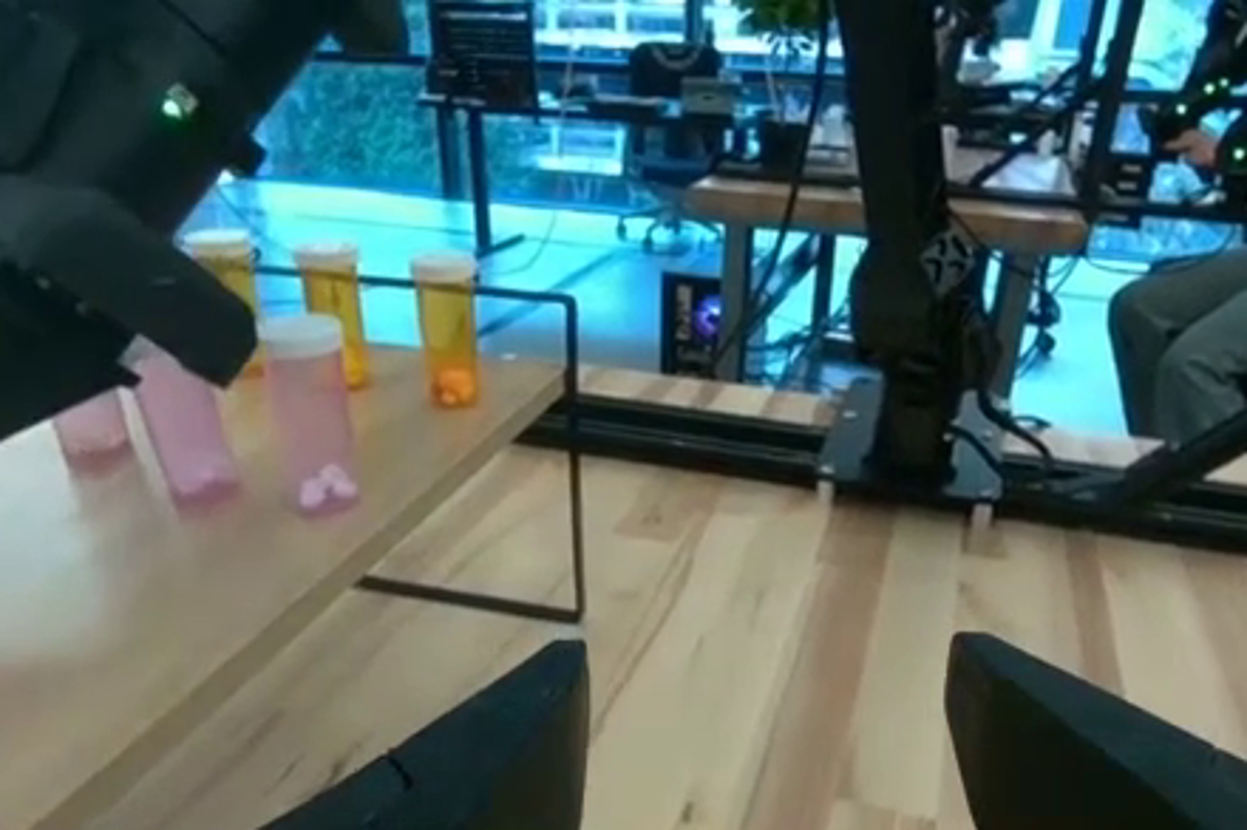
how long is the bottle located at x=298, y=341 actually, not in the image
I need it in meters. -> About 0.064m.
